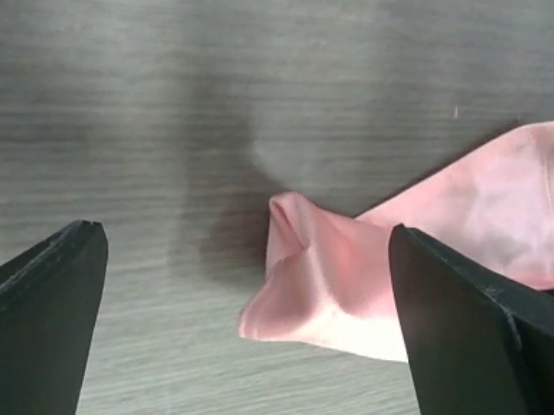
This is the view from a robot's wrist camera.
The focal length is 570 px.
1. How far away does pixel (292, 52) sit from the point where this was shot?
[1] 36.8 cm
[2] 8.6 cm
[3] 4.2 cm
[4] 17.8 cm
4
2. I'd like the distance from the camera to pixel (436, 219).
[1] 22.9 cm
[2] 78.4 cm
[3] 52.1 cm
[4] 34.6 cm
1
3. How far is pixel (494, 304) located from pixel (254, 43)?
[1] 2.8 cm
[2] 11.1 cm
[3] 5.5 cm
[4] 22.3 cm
2
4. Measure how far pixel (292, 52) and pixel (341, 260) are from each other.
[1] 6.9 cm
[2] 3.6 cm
1
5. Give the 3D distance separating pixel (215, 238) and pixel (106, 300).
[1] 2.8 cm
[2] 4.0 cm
2
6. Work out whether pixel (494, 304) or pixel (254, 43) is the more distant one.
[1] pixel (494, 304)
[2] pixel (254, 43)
2
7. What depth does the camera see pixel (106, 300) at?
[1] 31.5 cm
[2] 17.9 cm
2
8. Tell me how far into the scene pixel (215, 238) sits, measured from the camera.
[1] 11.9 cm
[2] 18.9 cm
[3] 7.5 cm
2
